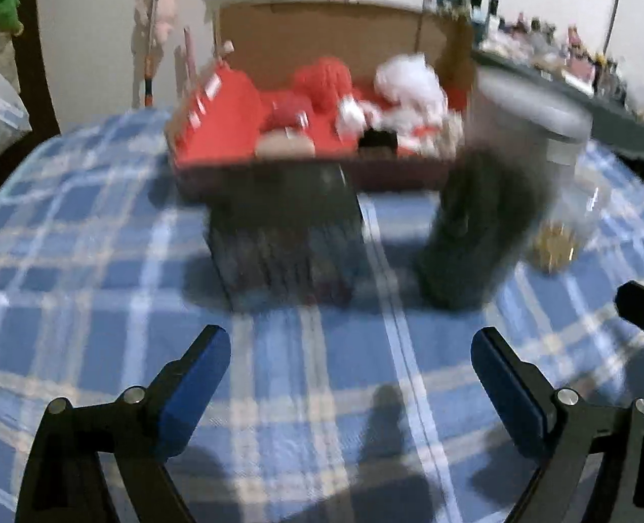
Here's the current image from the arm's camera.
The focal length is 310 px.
| sensor-to-pixel (125, 105) distance | 1085 mm |
| true distance pixel (125, 105) to pixel (493, 461) | 1597 mm |
| pixel (589, 284)-pixel (443, 497) closer to camera | Pixel (443, 497) |
| measured depth of pixel (278, 320) | 174 mm |
| pixel (497, 398) camera depth | 82 mm |
